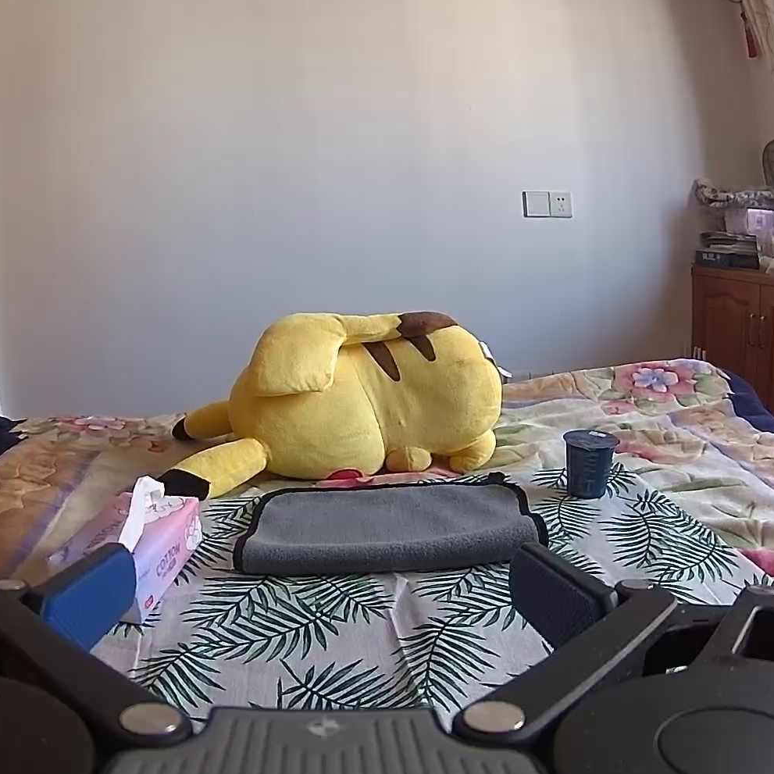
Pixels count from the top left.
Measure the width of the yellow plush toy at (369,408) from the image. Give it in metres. Approximately 0.215 m.
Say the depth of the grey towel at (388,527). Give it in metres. 0.595 m or so.
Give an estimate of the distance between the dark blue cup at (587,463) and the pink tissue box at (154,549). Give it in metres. Around 0.475 m.
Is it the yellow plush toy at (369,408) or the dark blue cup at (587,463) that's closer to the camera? The dark blue cup is closest.
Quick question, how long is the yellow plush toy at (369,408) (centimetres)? It's 38.5 cm long.
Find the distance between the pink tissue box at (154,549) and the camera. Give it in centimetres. Approximately 48.6 cm.
